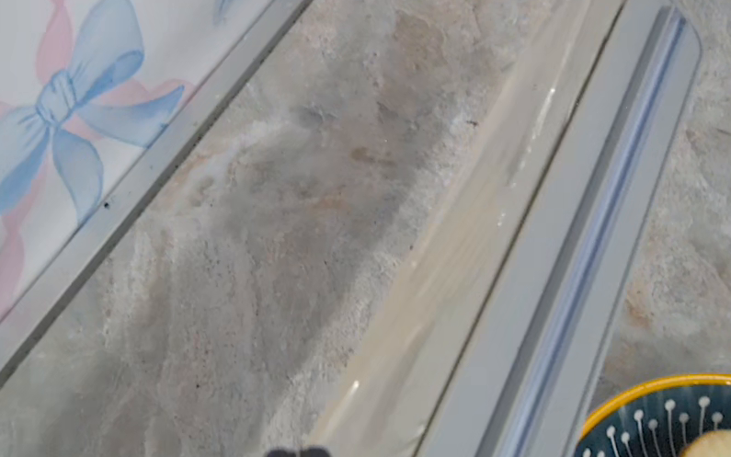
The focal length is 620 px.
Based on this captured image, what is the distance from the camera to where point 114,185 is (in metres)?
0.419

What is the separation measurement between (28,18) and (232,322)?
0.193m

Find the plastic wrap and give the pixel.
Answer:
[497, 171]

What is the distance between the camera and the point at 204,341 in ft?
1.176

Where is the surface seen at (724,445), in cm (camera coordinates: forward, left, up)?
(30.6, -15.4, -8.4)

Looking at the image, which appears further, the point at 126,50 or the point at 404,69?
the point at 404,69

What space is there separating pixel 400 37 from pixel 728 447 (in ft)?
1.005

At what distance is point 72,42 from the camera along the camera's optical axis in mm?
331

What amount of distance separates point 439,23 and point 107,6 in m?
0.253

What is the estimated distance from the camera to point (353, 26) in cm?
47.3

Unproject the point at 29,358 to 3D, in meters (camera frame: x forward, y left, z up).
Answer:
(0.351, 0.194, -0.068)

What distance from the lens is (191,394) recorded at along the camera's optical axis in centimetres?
34.7

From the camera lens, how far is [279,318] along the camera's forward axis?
14.45 inches

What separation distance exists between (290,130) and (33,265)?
0.612ft

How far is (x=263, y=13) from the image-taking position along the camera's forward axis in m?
0.497

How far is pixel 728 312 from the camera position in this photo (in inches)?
14.88

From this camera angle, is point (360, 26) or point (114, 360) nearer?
point (114, 360)

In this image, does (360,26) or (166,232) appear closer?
(166,232)
